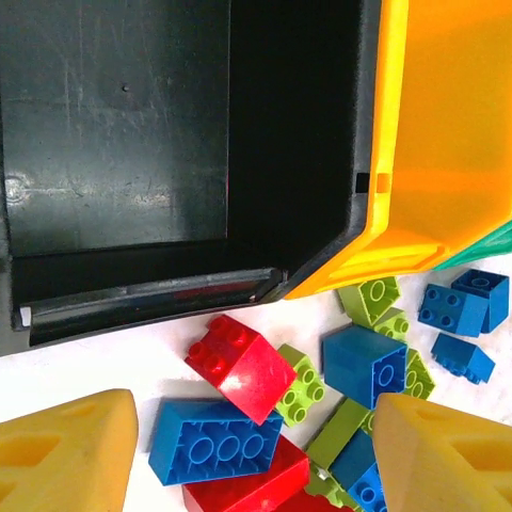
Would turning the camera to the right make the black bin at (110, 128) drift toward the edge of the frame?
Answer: Yes.
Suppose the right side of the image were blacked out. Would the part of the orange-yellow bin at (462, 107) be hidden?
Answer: Yes.
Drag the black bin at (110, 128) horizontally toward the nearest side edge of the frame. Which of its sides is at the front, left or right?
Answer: Left.
